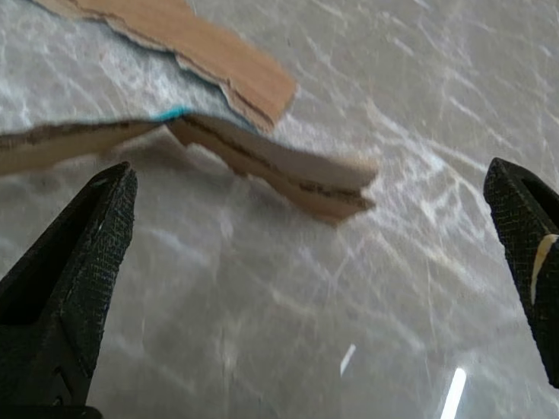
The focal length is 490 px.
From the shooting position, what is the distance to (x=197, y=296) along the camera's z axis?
146 millimetres

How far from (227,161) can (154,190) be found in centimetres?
2.6

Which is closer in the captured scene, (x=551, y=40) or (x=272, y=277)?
(x=272, y=277)

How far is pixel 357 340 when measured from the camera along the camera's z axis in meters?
0.156

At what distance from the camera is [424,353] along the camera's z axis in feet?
0.531

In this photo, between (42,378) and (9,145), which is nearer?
(42,378)

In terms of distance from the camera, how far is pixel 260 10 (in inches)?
8.39

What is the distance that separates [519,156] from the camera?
0.741ft

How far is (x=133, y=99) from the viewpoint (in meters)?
0.171

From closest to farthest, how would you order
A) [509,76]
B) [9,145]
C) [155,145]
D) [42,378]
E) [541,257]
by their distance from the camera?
[42,378] → [541,257] → [9,145] → [155,145] → [509,76]

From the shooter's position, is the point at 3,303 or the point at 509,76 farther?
the point at 509,76

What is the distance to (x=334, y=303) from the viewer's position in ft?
0.524

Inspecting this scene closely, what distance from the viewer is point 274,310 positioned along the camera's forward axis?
152mm

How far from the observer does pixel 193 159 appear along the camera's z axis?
0.167 metres

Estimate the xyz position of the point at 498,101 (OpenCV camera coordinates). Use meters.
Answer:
(0.107, -0.053, 0.240)

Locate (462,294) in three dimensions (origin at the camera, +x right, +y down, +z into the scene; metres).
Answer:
(0.065, 0.030, 0.178)

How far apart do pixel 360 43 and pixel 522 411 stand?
160 mm

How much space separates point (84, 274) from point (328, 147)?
0.122 meters

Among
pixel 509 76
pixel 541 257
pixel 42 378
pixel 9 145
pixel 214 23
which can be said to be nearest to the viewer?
pixel 42 378

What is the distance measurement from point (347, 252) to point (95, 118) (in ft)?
0.316

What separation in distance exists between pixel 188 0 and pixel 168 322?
0.135 metres

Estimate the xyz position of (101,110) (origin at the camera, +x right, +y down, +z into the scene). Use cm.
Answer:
(-6.0, -3.3, 16.5)

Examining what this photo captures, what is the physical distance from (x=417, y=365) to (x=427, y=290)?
0.027 metres
